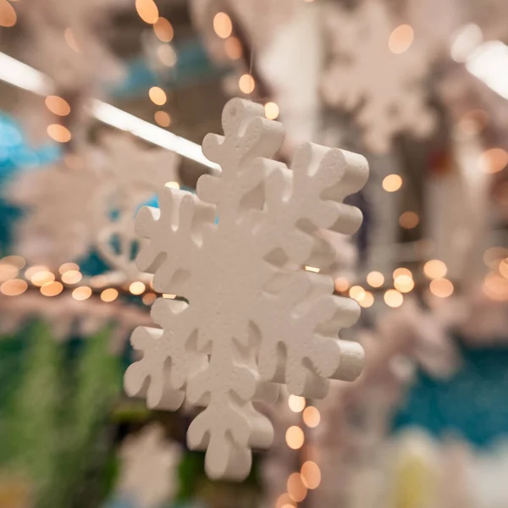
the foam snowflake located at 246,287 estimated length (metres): 0.280
